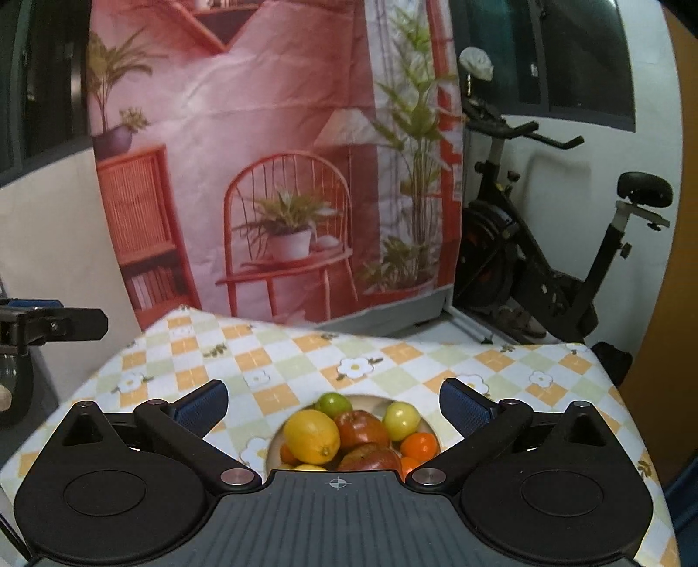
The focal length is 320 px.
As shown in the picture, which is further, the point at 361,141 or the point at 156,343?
the point at 361,141

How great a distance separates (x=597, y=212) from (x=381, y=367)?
1.158 meters

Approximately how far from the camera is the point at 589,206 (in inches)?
38.01

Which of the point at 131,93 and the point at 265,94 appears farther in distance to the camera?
the point at 265,94

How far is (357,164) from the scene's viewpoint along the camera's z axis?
3.183ft

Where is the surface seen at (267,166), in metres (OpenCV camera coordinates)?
(-0.192, -0.395, 0.857)

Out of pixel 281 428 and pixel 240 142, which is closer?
pixel 281 428

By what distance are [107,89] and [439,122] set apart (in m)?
1.087

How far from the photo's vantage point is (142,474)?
5.1cm

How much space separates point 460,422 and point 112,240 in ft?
3.085

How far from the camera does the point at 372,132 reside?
94.2 cm

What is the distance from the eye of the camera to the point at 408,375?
0.476m

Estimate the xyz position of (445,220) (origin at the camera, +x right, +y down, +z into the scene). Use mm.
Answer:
(436, -333, 1201)

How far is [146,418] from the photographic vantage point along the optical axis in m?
0.074

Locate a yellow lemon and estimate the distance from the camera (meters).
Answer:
(312, 436), 0.293 meters

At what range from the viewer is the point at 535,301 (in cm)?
110.3

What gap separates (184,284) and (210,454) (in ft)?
3.032

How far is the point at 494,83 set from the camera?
1.276 metres
